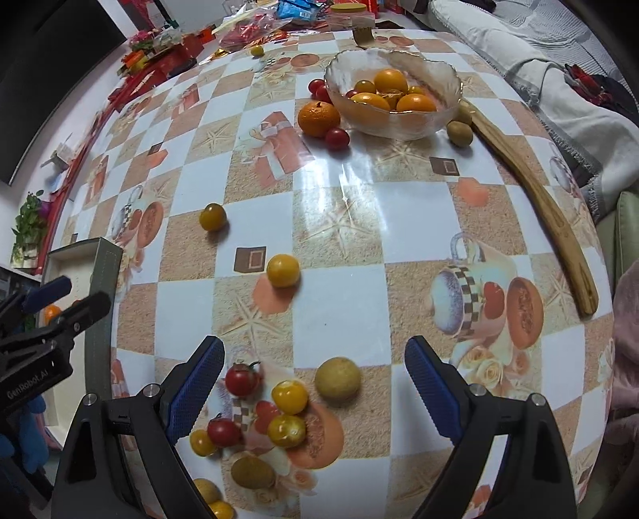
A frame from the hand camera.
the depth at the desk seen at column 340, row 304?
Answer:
about 157 mm
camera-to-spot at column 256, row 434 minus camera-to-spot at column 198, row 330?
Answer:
about -28 mm
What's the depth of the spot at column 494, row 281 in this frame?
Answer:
about 140 mm
